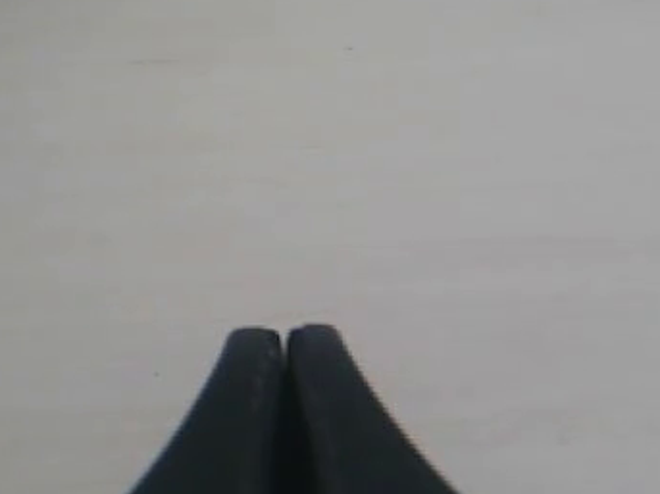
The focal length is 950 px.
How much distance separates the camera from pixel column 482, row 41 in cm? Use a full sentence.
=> The camera is separated from pixel column 482, row 41 by 55.1 centimetres.
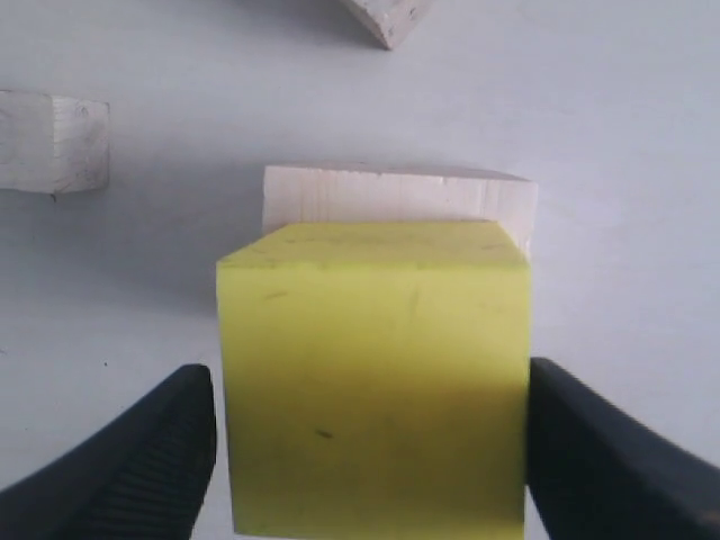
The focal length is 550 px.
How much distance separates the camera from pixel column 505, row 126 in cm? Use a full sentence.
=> The camera is separated from pixel column 505, row 126 by 23.1 centimetres.
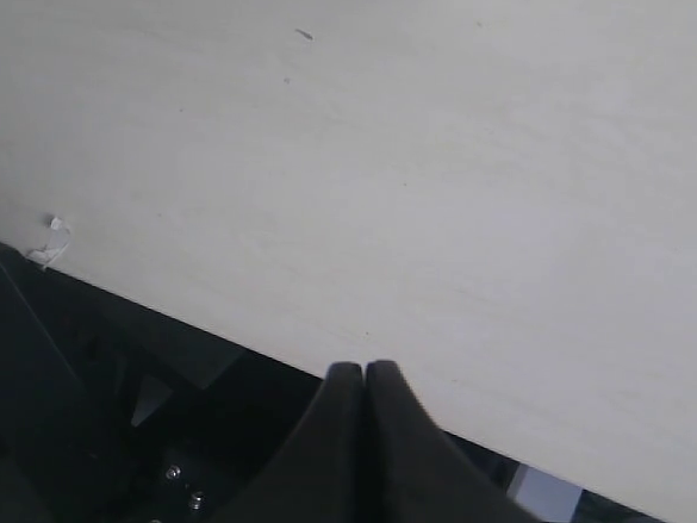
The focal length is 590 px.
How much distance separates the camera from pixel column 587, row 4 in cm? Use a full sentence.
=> The camera is separated from pixel column 587, row 4 by 33.1 centimetres.
